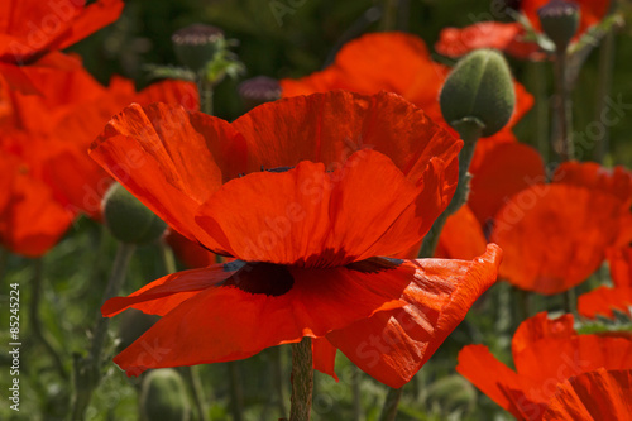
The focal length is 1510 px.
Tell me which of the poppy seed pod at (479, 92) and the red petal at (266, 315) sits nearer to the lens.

the red petal

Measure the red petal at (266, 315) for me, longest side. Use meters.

around 0.092 m

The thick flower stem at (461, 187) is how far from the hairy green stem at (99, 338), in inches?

around 6.0 in

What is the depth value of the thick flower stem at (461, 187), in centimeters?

around 55.6 cm

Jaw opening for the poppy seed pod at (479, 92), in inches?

around 1.1 in

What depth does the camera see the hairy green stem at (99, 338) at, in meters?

around 0.586 m

